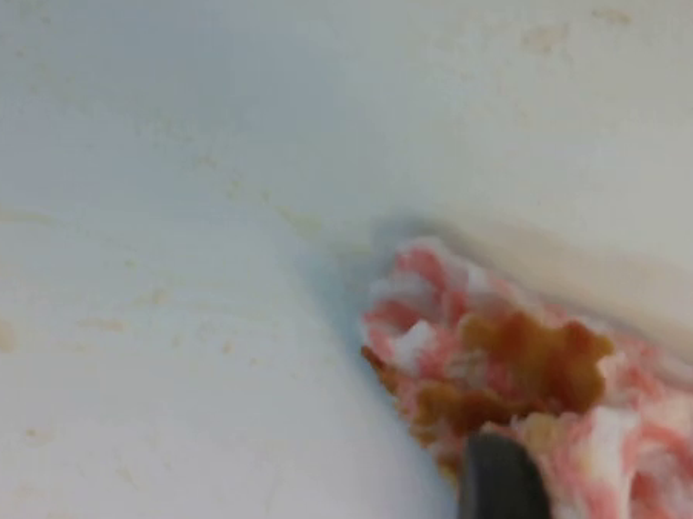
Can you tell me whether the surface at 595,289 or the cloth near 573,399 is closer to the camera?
the cloth near 573,399

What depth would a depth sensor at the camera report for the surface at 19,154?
approximately 28.7 cm

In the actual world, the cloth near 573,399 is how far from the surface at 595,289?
approximately 4.7 cm

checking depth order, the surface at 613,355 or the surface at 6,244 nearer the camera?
the surface at 613,355

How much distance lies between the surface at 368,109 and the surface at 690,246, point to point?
approximately 10.0 cm

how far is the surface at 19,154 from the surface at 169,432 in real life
approximately 10.0 cm

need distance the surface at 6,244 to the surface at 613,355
approximately 17.9 cm

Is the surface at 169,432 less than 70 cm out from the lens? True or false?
true

